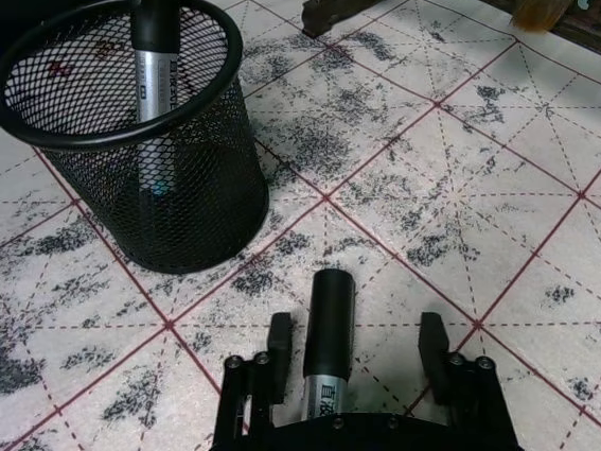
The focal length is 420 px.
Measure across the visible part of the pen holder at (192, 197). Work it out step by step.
Physical size ~ 12.1 cm
Edge pixels: (107, 2), (153, 270)
Size in pixels = sqrt((153 - 107)**2 + (270 - 2)**2) = 272 px
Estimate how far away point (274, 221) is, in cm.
22.0
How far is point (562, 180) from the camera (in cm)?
23.3
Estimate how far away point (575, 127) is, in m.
0.257
